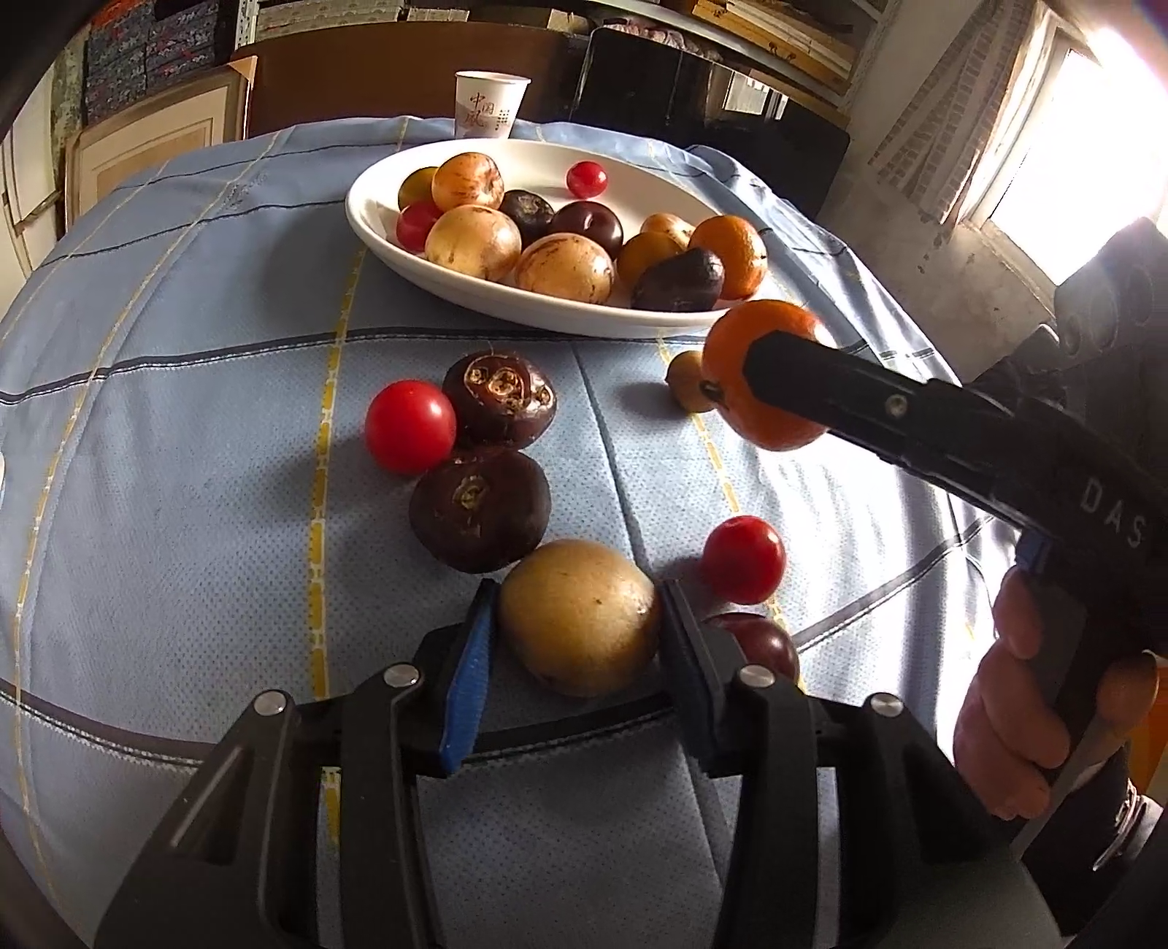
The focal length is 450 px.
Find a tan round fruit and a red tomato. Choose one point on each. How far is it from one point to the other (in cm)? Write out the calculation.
Tan round fruit: at (577, 611), depth ≈ 10.5 cm
Red tomato: at (411, 426), depth ≈ 12.8 cm
Difference across the image ≈ 6.9 cm
Depth difference = 12.8 - 10.5 = 2.3 cm
Total distance = √(difference across the image² + depth difference²) = √(6.9² + 2.3²) = 7.3 cm
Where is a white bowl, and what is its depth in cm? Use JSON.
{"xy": [537, 166], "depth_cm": 29.7}
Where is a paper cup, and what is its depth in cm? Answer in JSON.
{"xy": [488, 100], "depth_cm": 29.5}
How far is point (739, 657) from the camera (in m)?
0.085
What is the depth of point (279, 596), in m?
0.113
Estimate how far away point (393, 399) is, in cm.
12.6
